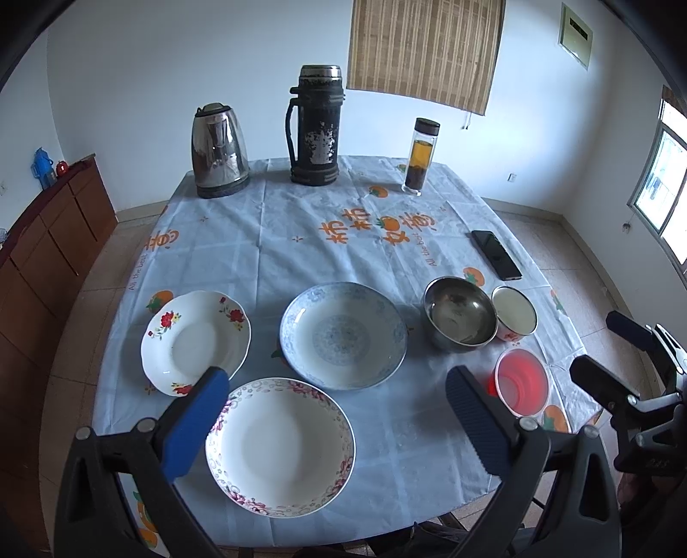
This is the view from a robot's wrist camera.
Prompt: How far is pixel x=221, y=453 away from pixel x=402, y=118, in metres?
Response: 2.172 metres.

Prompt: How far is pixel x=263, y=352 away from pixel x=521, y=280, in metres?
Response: 0.562 metres.

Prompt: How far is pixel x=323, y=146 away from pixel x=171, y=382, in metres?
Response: 0.601 metres.

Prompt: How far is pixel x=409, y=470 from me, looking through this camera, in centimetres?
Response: 26.7 centimetres.

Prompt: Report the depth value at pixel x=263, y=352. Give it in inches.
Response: 14.2 inches.

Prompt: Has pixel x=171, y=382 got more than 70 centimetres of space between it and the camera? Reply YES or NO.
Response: NO.

